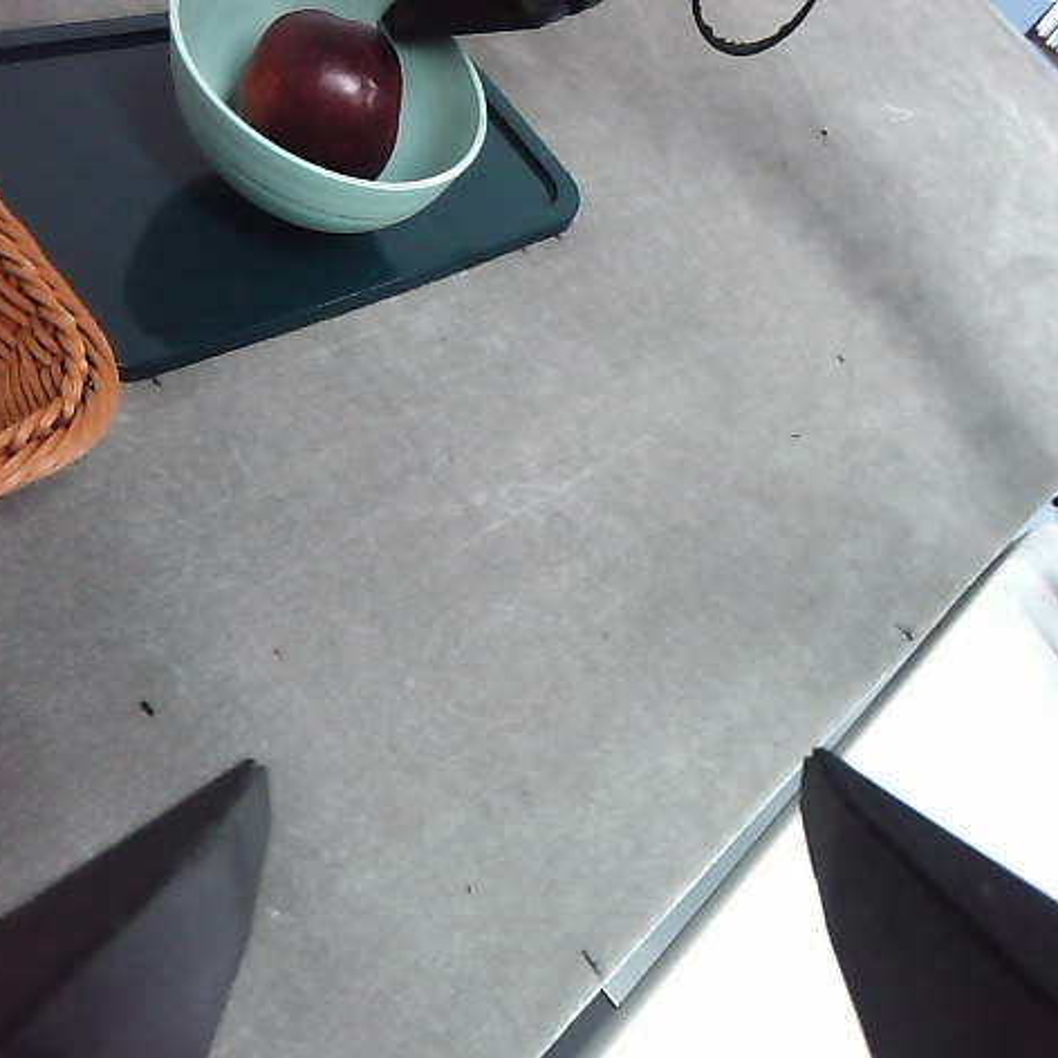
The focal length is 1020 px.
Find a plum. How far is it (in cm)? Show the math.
Location: (328, 86)
Edges: (247, 60), (399, 115)
Span in pixels = √((399 - 247)² + (115 - 60)²) = 162 px
Real span ≈ 5.9 cm
Distance = focal length · real span / span in pixels = 1020 · 5.9 / 162 = 37.1 cm
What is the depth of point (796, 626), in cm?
43.5
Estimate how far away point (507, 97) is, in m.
0.535
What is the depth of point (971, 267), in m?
0.646
